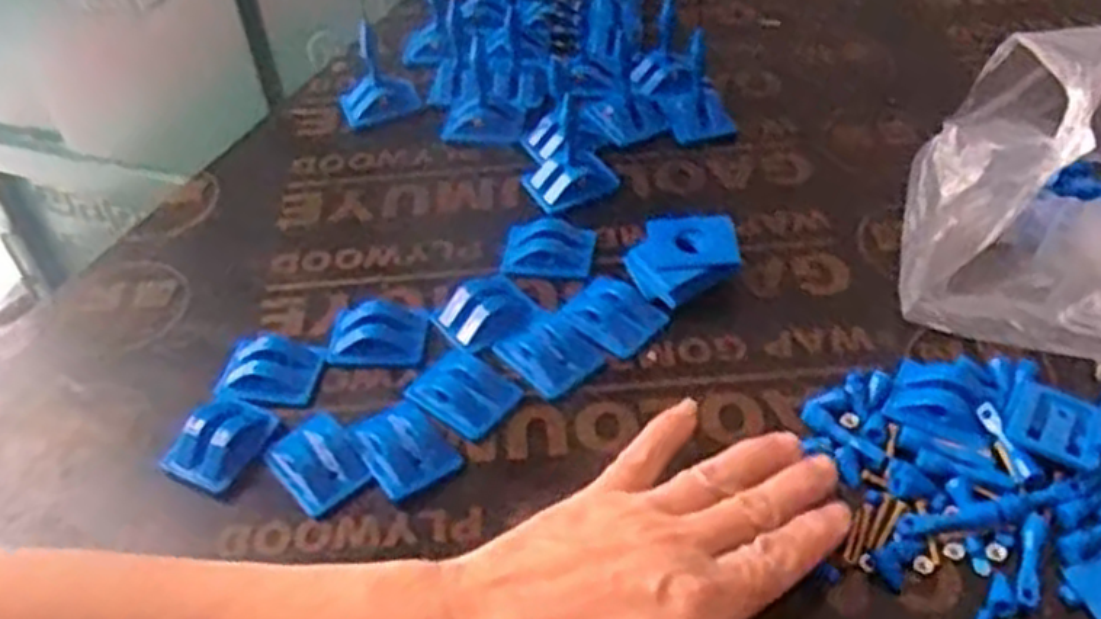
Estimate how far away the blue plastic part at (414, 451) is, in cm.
43.1
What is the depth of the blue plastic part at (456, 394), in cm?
45.1
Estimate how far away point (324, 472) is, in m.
0.423
